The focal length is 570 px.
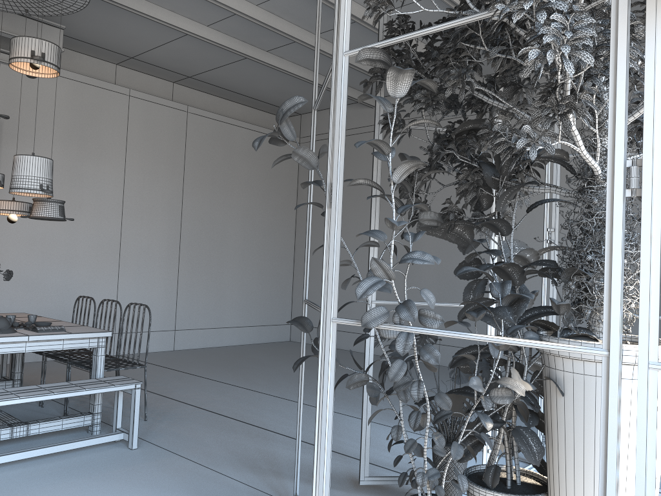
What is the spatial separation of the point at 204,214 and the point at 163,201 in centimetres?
77

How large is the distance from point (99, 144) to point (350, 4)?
6.53 metres

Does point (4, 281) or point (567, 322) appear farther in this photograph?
point (4, 281)

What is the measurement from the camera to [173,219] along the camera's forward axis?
351 inches

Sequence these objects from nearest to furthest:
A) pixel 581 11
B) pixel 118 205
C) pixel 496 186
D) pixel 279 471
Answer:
1. pixel 581 11
2. pixel 496 186
3. pixel 279 471
4. pixel 118 205

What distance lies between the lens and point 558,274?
2.61m

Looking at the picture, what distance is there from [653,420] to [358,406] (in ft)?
14.3

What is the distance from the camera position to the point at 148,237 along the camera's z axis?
8589 mm

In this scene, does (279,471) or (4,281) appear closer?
(279,471)

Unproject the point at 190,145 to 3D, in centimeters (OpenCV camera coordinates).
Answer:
(-224, -163, 913)

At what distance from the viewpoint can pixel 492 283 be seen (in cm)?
242

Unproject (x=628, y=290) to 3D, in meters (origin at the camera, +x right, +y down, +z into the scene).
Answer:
(1.27, 0.18, 2.44)

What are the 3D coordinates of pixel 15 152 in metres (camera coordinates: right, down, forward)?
(-3.97, -1.21, 7.20)

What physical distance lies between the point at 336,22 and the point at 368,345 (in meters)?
1.88

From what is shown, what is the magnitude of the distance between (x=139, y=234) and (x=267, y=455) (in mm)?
5259

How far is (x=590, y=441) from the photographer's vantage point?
7.74 ft

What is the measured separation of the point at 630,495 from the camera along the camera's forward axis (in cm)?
232

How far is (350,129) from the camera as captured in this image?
10.1 m

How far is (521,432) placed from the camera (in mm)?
2594

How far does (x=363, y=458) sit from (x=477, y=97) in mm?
2180

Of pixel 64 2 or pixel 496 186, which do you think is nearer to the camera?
pixel 496 186

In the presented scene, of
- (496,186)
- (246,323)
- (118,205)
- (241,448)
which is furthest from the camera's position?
(246,323)

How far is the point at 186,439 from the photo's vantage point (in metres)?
4.39
